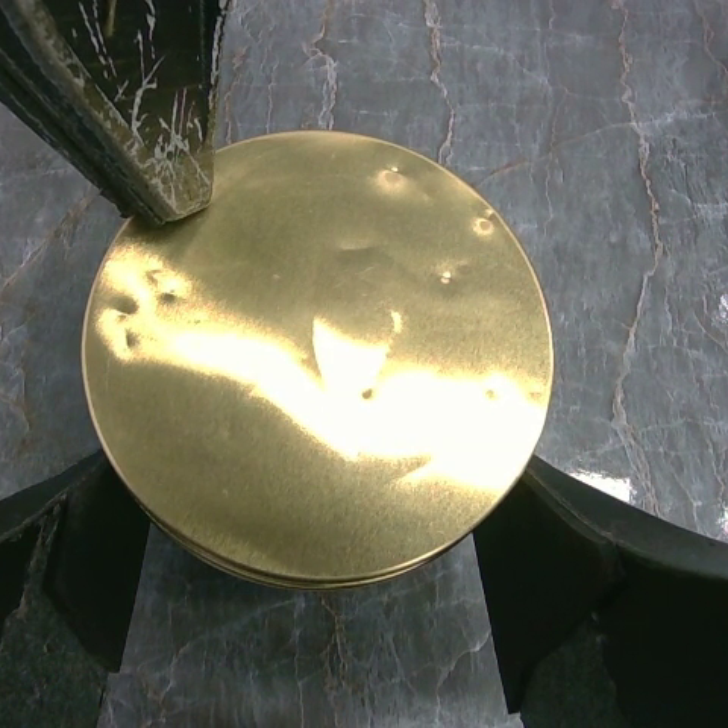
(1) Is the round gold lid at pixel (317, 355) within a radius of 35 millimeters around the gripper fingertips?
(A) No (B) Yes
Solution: A
